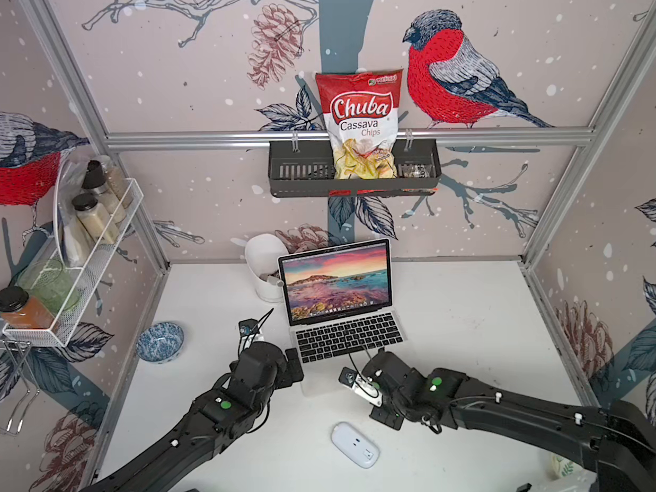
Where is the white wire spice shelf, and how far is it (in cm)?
(94, 203), 76.7 cm
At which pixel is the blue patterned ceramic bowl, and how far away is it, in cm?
(161, 342), 103.3 cm
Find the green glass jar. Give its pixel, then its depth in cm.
(59, 290), 67.8 cm
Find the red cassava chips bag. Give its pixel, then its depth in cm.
(363, 124), 84.1 cm
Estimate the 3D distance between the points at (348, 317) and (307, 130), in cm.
50.6
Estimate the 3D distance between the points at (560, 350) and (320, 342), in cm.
65.3
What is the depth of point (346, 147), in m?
0.85
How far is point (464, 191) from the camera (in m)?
1.13
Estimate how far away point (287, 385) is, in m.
0.75
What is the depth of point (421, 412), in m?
0.58
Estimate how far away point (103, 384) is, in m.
0.96
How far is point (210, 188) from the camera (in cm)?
108.6
